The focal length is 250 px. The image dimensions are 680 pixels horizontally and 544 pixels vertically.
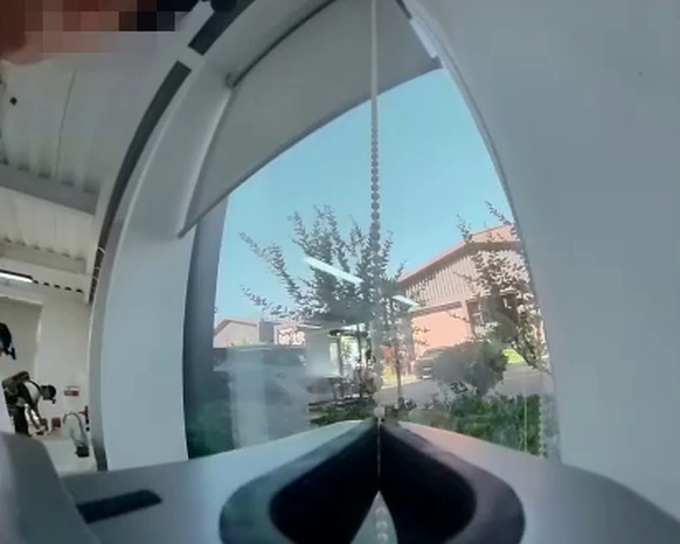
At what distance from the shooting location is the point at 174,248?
658 mm

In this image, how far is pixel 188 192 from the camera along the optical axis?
734mm

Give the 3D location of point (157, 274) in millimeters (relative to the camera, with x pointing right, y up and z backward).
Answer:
(-481, 2, -602)

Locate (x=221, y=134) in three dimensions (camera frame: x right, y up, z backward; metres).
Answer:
(-0.382, 0.437, -0.733)

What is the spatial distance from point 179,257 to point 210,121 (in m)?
0.568

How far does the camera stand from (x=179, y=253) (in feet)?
2.165

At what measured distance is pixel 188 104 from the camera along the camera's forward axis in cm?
79.2

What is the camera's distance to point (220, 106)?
0.908 meters

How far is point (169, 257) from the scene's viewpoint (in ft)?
2.095

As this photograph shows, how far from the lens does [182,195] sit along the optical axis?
716mm

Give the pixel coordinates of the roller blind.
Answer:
(304, 104)

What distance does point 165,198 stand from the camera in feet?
2.202
